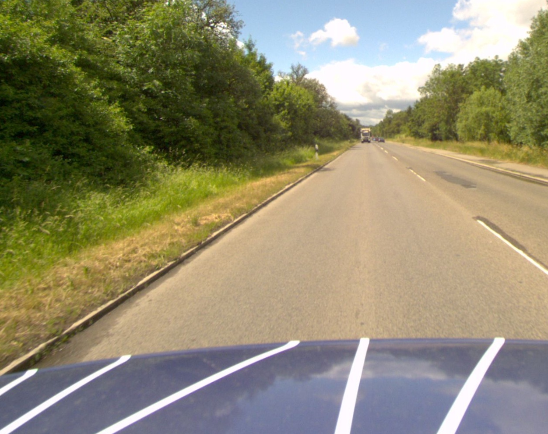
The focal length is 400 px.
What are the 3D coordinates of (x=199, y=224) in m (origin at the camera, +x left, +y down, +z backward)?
(1.24, 0.08, -7.93)

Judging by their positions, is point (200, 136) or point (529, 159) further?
point (529, 159)

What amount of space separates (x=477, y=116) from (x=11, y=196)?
36.8 meters

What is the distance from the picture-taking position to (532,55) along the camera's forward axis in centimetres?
1834

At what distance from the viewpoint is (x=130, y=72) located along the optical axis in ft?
50.9

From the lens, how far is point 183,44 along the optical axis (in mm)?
17693

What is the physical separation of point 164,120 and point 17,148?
283 inches

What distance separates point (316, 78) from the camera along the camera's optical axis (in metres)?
59.4

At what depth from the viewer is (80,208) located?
9.23 metres

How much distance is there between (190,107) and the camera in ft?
53.4

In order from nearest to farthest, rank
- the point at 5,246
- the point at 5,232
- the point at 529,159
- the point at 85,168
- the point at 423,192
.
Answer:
the point at 5,246 → the point at 5,232 → the point at 423,192 → the point at 85,168 → the point at 529,159

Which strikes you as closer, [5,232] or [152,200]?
[5,232]

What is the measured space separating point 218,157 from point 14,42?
9398 millimetres

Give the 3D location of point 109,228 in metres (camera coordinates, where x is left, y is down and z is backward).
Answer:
(2.69, 0.10, -7.89)

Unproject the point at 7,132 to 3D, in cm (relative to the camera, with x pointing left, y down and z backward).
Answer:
(553, -195, -994)

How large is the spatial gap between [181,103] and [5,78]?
6.87 meters

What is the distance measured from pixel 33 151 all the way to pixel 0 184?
120 centimetres

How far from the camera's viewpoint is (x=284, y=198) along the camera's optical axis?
449 inches

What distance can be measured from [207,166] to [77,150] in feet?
20.5

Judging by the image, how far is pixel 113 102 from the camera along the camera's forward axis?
593 inches

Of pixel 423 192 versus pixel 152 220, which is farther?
pixel 423 192

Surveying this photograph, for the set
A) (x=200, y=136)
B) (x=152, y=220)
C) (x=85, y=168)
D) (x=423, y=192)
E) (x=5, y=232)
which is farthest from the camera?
(x=200, y=136)

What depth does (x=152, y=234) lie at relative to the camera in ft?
25.9
